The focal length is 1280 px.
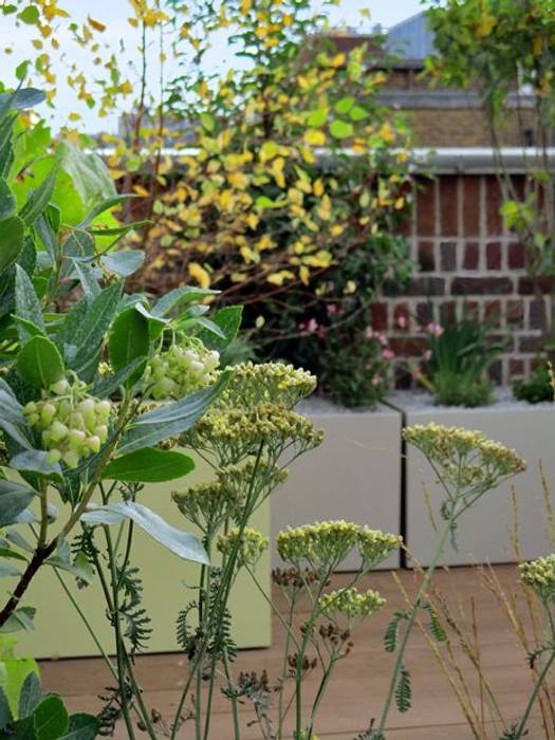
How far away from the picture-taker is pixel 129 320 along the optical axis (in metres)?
1.01

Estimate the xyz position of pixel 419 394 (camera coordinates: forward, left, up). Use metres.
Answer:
(4.93, -0.54, -0.10)

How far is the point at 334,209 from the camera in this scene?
4699 mm

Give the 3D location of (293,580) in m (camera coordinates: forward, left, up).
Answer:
(1.85, -0.02, -0.30)

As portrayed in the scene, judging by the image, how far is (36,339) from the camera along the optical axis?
37.2 inches

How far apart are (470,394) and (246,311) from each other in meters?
0.93

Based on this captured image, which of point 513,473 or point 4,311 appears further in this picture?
point 513,473

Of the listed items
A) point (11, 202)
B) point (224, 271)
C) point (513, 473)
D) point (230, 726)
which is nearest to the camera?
point (11, 202)

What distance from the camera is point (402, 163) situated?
4.89 meters

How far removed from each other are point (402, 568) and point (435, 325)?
3.12 feet

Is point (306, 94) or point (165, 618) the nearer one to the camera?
point (165, 618)

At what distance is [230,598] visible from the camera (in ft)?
11.8

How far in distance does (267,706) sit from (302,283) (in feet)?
10.9

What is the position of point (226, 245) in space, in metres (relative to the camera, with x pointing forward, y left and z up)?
(4.57, 0.18, 0.44)

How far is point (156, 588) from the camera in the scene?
3514 millimetres

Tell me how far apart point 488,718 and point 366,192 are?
6.86 feet

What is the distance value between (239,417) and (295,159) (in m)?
3.23

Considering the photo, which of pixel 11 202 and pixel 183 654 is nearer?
pixel 11 202

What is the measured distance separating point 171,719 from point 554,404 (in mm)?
2060

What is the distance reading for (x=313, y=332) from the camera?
15.6 feet

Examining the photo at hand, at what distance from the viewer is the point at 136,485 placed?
1.68 metres

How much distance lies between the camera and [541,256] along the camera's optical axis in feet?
15.8

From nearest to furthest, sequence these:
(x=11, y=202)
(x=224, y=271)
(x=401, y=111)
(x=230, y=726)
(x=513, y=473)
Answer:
1. (x=11, y=202)
2. (x=513, y=473)
3. (x=230, y=726)
4. (x=224, y=271)
5. (x=401, y=111)
